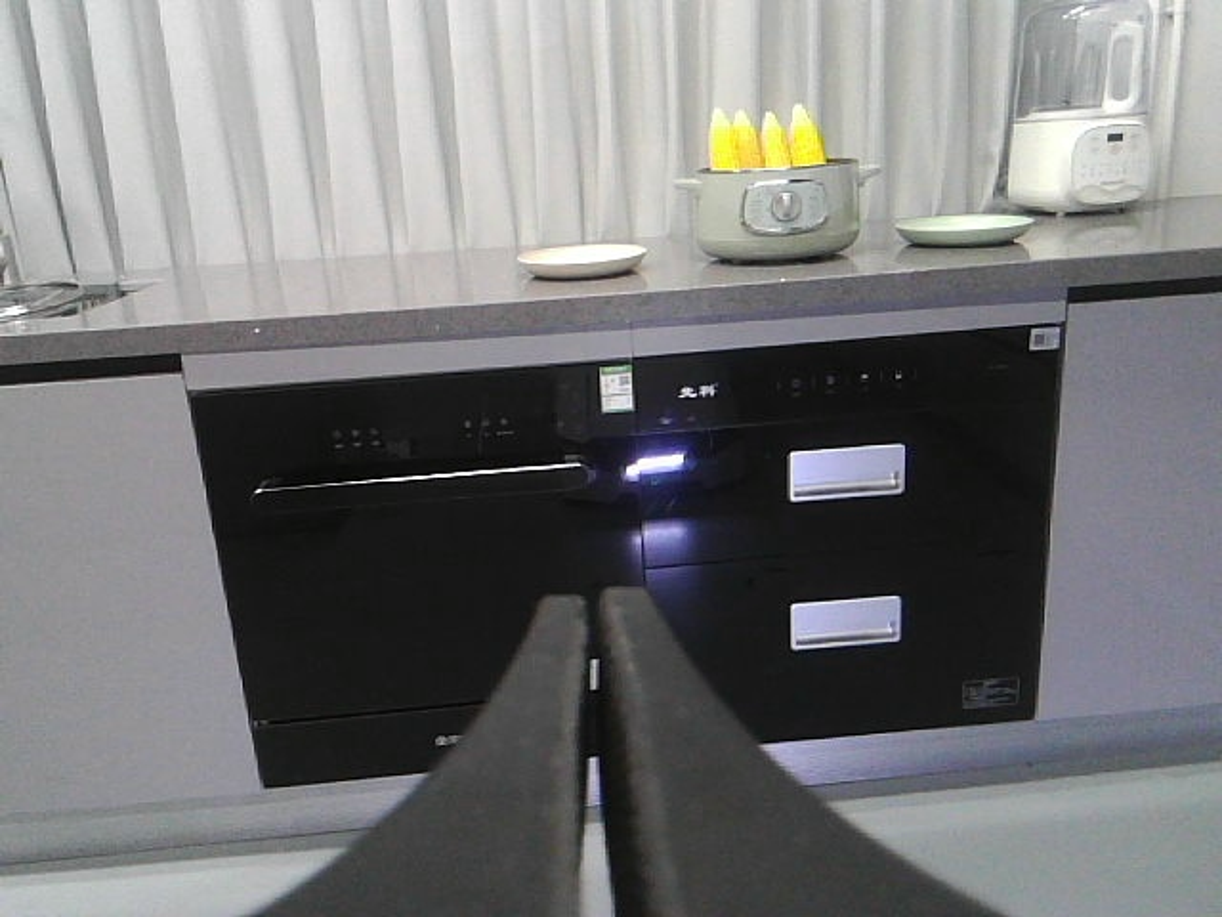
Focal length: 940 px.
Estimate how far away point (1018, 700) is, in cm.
146.0
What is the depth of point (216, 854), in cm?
144.2
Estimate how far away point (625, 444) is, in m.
1.301
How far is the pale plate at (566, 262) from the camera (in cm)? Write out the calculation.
Physical size ≈ 17.2 cm
Endpoints: (524, 265), (642, 257)
Size in pixels = sqrt((642 - 524)^2 + (265 - 257)^2) = 118 px
Distance from the camera = focal length * physical size / size in pixels = 940 * 17.2 / 118 = 137.0 cm
